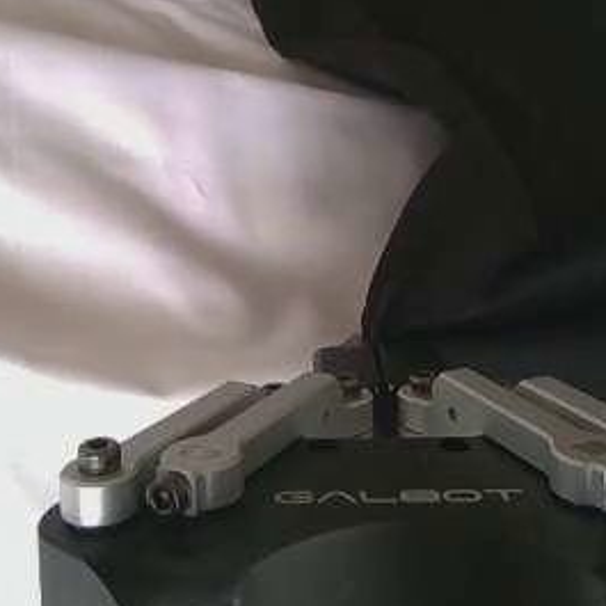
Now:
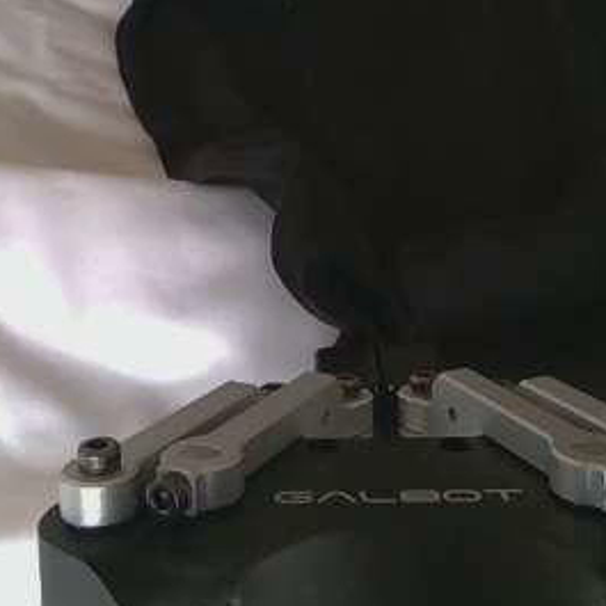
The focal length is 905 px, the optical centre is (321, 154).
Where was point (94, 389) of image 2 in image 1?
[260, 275]
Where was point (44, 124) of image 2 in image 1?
[187, 40]
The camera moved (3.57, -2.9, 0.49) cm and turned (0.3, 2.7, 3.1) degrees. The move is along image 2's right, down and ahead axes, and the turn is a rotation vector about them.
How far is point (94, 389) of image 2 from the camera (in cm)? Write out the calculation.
Match in image 1: (260, 275)
Lens distortion: small
Without the rotation = (260, 275) rotated by (-0.3, -2.7, -3.1) degrees = (224, 285)
Disparity in x = 224 - 94 = 130 px
Pixels from centre = 224 - 321 = -97 px
Depth = (focal length * move right - pixels from centre * move ahead) / disparity = (905 * 3.57 - (-97) * 0.49) / 130 = (3230.85 - (-47.53)) / 130 = 3278.38 / 130 = 25.2 cm
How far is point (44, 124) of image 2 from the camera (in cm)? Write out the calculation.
Match in image 1: (187, 40)
Lens distortion: small
Without the rotation = (187, 40) rotated by (-0.3, -2.7, -3.1) degrees = (137, 53)
Disparity in x = 137 - 44 = 93 px
Pixels from centre = 137 - 321 = -184 px
Depth = (focal length * move right - pixels from centre * move ahead) / disparity = (905 * 3.57 - (-184) * 0.49) / 93 = (3230.85 - (-90.16)) / 93 = 3321.01 / 93 = 35.7 cm
